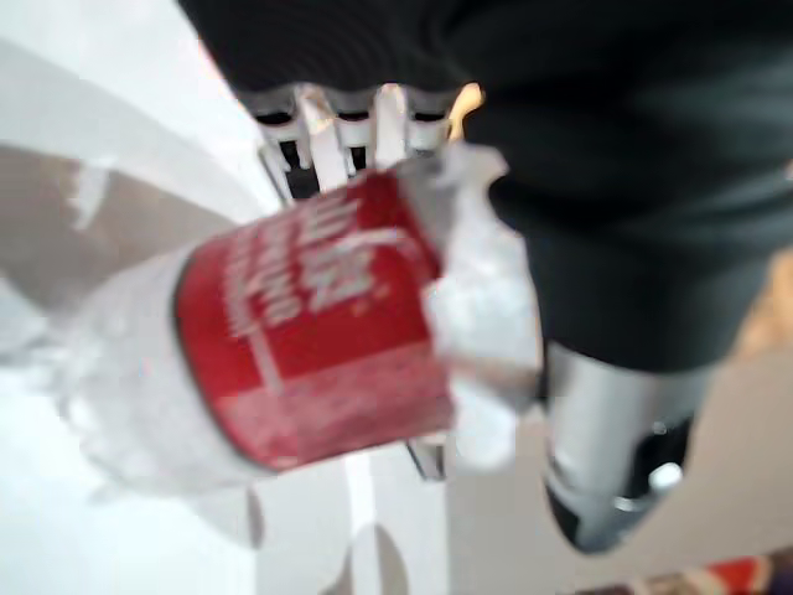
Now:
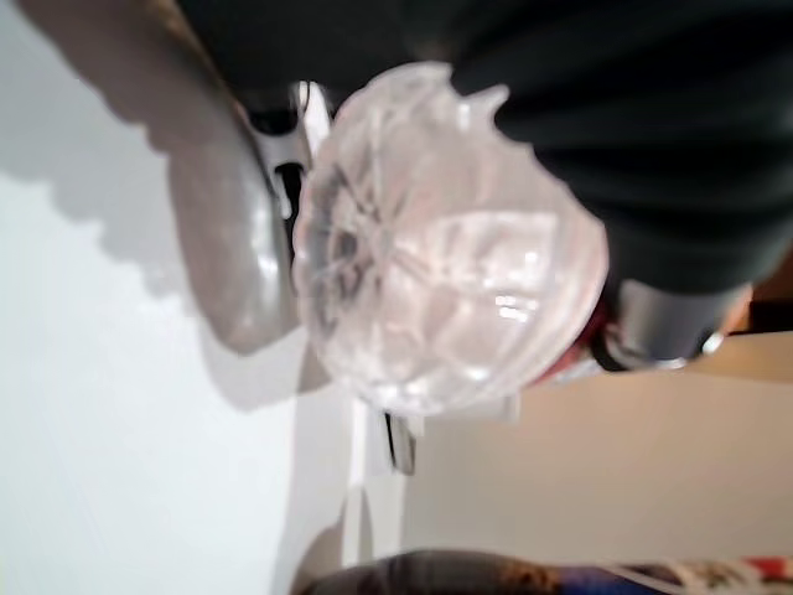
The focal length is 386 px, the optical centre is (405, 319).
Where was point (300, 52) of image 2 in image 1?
on the gripper
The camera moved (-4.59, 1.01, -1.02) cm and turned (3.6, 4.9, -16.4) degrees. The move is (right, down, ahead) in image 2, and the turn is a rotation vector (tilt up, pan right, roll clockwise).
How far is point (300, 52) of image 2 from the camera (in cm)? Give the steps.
Match in image 1: it moves with the camera, so can't triangulate
Estimated depth: about 7.0 cm
